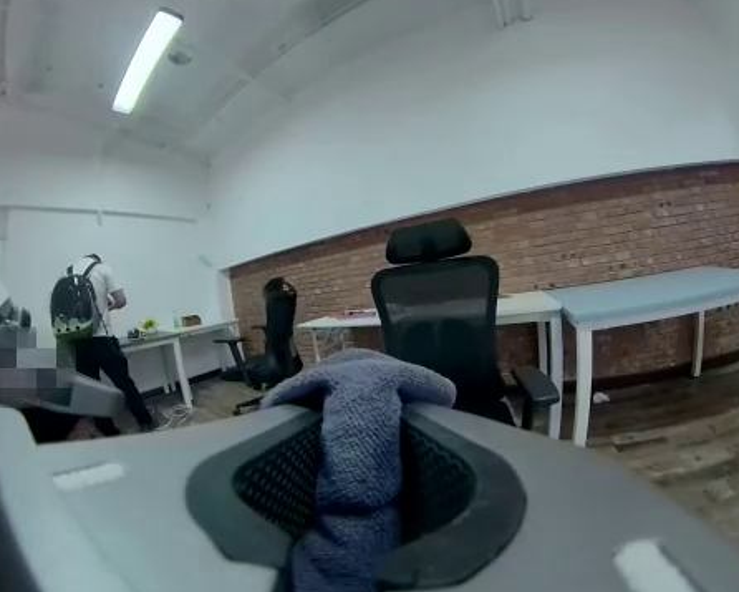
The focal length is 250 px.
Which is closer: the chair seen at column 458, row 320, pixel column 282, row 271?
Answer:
chair seen at column 458, row 320
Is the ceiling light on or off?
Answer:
On
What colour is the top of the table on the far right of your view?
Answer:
Light blue
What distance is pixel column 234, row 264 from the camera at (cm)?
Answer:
283
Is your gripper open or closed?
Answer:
Closed on the cloth
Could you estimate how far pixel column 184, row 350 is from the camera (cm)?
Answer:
262
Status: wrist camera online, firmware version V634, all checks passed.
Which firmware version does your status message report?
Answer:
The status message reports firmware version V634.
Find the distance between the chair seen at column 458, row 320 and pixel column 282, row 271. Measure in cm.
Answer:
211
